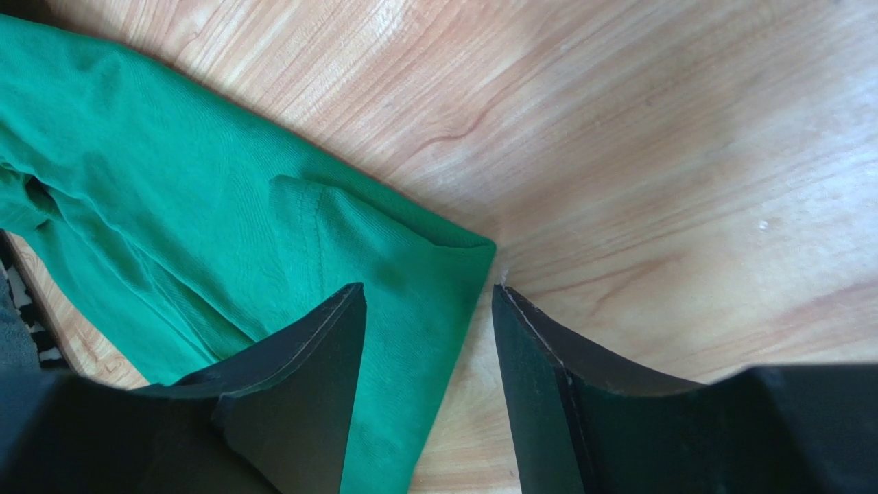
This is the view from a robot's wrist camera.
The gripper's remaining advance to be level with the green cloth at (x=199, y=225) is 2.7 inches.
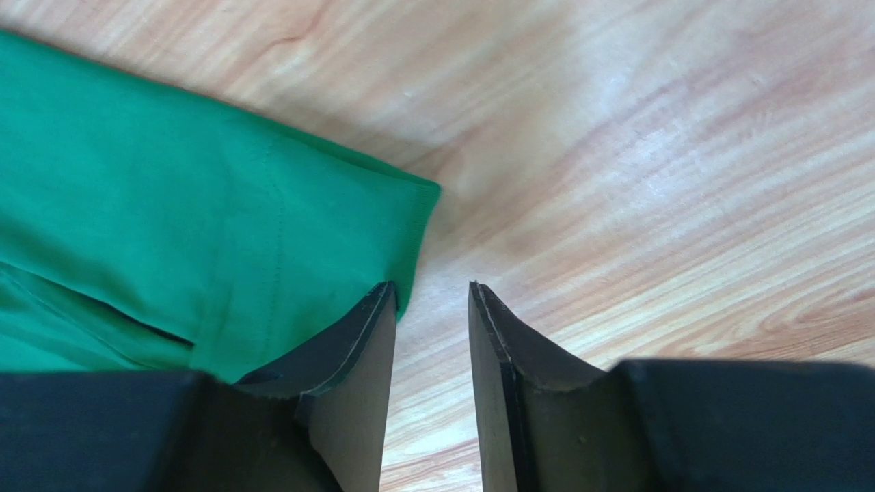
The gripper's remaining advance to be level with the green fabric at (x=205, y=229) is 1.7 inches.
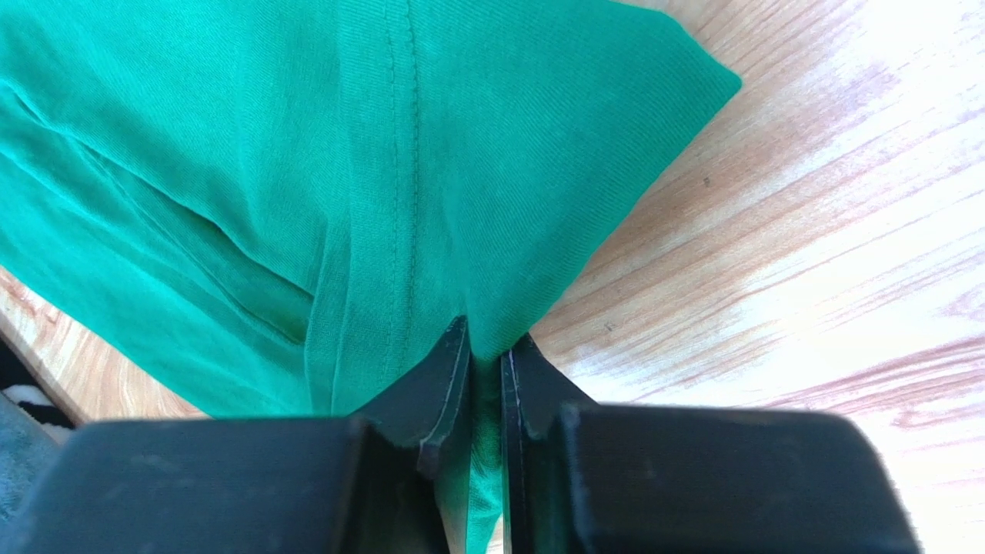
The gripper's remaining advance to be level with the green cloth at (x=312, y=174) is 1.7 inches.
